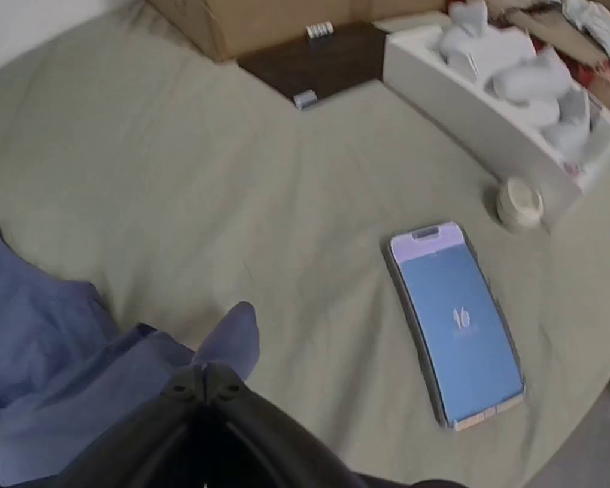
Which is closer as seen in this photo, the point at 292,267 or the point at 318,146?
the point at 292,267

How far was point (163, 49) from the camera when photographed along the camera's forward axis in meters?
0.503

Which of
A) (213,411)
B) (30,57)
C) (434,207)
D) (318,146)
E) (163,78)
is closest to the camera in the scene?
(213,411)

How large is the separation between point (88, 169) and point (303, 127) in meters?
0.259

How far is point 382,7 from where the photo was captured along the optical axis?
541 mm

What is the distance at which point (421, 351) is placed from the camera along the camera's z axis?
0.241 meters

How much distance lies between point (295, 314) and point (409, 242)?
114 mm

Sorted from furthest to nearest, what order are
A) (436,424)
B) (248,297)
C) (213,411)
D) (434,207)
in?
(434,207) > (248,297) > (436,424) > (213,411)

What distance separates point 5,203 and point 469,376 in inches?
20.70

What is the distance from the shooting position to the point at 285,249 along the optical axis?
0.286 meters

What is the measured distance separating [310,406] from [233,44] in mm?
490

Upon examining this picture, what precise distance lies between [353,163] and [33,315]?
34.6 cm

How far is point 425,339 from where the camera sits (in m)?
0.243

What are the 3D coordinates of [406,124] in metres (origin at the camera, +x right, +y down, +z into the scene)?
(0.123, -0.134, 0.376)

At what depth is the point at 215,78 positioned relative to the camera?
436mm

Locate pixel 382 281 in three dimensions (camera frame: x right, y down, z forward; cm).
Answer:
(6.3, 2.9, 27.2)

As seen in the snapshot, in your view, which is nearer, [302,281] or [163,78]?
[302,281]

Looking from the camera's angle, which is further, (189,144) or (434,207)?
(189,144)

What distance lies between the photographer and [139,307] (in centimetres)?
25.2

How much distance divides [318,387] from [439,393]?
0.088 m

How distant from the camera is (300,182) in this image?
32.6 centimetres

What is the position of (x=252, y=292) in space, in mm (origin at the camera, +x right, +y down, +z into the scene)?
(-40, 38, 264)

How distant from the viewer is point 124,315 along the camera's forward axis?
0.246 metres
